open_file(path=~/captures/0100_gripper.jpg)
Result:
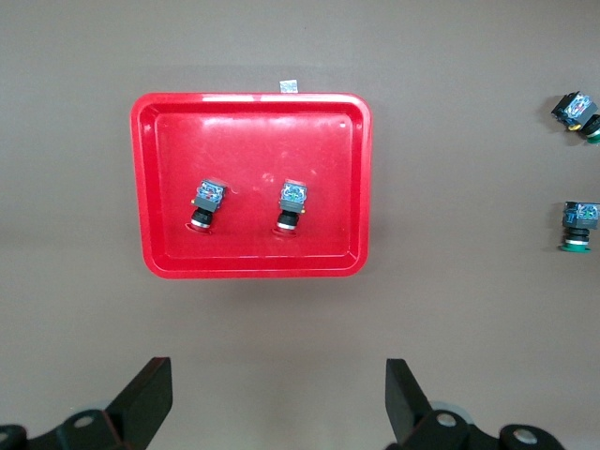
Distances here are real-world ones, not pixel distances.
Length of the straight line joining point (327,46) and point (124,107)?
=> roughly 30 centimetres
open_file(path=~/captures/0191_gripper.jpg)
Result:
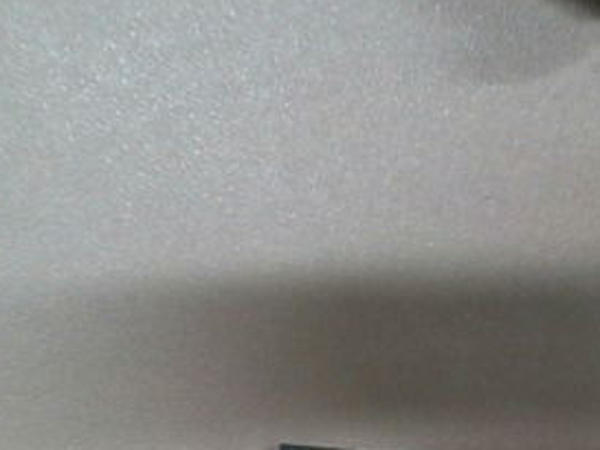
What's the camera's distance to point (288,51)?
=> roughly 16 centimetres
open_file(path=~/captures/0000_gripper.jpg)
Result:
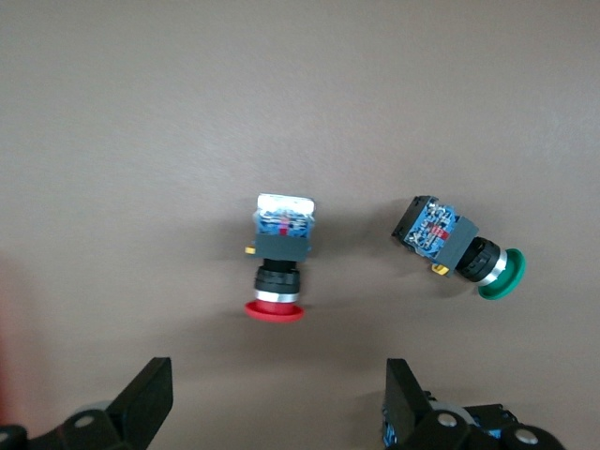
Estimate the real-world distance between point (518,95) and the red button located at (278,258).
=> roughly 20 centimetres
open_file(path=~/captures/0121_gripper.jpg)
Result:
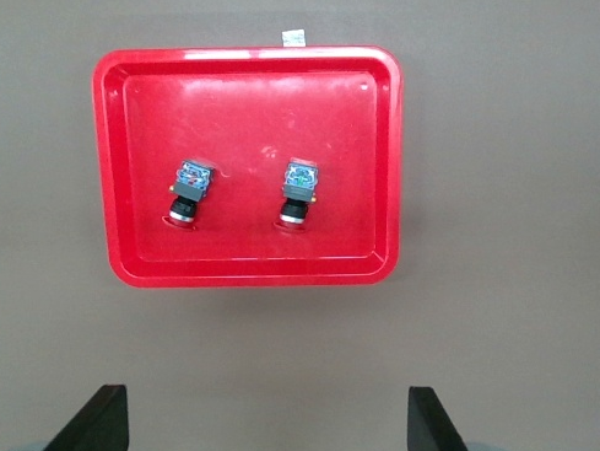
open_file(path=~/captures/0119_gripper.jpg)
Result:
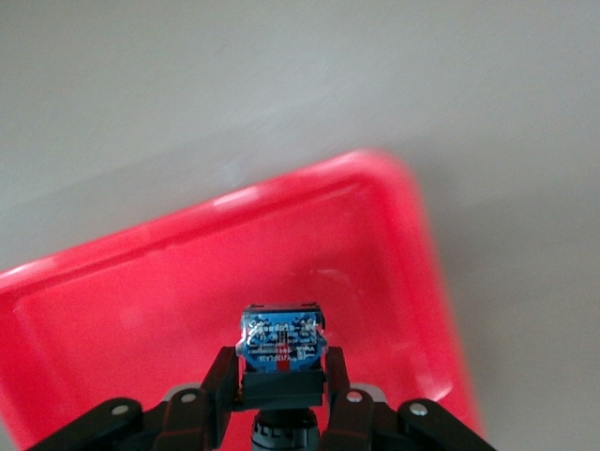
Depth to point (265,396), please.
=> roughly 14 centimetres
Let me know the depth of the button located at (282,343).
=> roughly 14 centimetres
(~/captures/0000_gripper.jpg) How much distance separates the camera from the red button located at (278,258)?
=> roughly 22 centimetres
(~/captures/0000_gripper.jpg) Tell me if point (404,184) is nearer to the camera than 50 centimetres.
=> yes
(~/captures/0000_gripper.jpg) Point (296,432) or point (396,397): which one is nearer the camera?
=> point (396,397)
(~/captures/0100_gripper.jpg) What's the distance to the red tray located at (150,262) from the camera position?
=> roughly 53 centimetres
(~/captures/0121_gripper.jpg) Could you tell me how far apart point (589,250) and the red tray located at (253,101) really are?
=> roughly 44 centimetres
